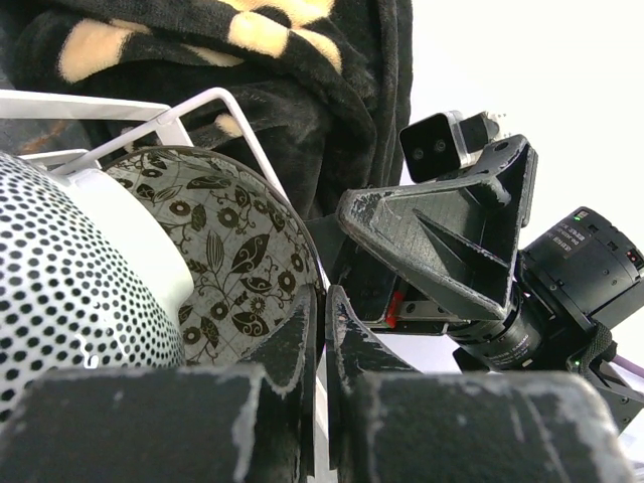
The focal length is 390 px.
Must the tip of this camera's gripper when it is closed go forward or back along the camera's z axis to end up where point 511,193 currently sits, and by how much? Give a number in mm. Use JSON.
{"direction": "forward", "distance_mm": 40}

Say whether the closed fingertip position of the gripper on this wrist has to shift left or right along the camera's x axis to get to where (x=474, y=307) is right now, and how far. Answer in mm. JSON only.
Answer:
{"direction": "right", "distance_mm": 61}

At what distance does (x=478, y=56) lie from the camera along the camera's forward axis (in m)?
0.49

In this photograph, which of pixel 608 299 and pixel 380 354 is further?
pixel 608 299

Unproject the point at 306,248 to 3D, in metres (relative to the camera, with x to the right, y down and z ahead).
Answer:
(-0.008, 0.003, 0.150)

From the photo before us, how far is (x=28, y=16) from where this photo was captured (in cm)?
25.5

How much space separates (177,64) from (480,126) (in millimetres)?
202

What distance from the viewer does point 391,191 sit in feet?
0.49

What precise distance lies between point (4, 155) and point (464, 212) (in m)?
0.16

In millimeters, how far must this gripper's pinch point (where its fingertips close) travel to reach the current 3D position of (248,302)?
39

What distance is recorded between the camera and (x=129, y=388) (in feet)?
0.11

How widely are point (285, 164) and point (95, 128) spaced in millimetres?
155

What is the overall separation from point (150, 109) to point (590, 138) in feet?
1.77

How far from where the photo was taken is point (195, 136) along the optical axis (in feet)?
0.84

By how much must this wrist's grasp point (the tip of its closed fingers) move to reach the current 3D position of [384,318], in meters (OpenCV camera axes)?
(0.033, 0.022, 0.061)

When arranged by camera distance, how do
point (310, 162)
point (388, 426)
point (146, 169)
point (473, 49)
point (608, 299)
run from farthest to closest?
point (473, 49)
point (310, 162)
point (608, 299)
point (146, 169)
point (388, 426)

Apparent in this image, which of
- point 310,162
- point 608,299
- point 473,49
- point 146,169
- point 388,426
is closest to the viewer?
point 388,426

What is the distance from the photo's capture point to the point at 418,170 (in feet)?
0.92

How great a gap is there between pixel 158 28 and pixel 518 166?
22.1cm

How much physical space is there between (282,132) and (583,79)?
0.43 metres

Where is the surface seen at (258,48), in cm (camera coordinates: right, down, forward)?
(-4.4, -12.0, 24.5)

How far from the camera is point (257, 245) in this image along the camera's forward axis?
0.16 meters

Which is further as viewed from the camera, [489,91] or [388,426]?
[489,91]

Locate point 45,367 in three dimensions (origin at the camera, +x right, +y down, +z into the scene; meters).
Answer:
(-0.045, 0.020, 0.062)

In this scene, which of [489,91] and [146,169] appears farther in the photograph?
[489,91]

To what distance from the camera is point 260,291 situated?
0.554 ft

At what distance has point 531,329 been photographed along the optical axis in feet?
0.83
